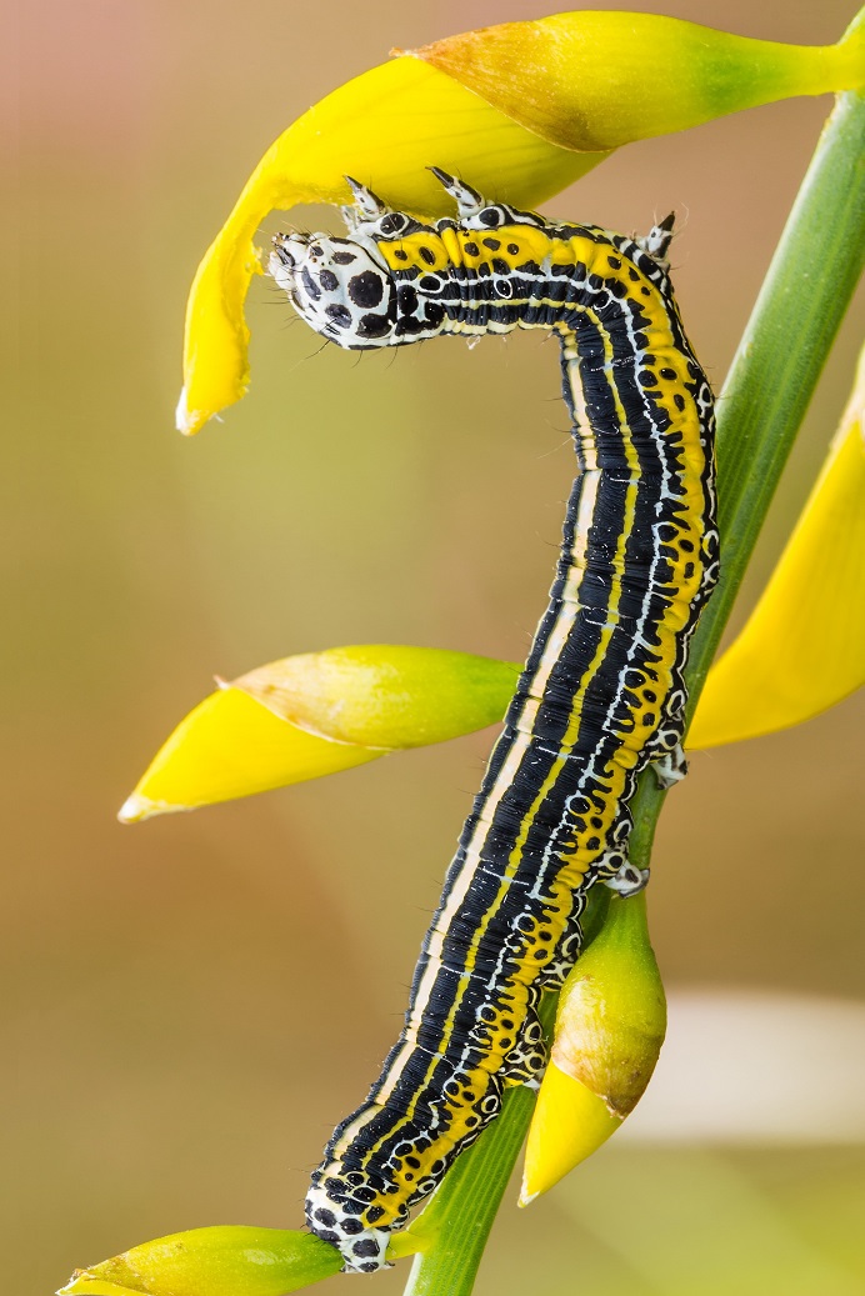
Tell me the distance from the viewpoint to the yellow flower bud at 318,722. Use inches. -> Roughly 1.9 in.
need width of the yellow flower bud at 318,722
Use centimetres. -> About 0.3 cm, judging by the image.
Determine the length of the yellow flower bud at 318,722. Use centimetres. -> About 1.1 cm.
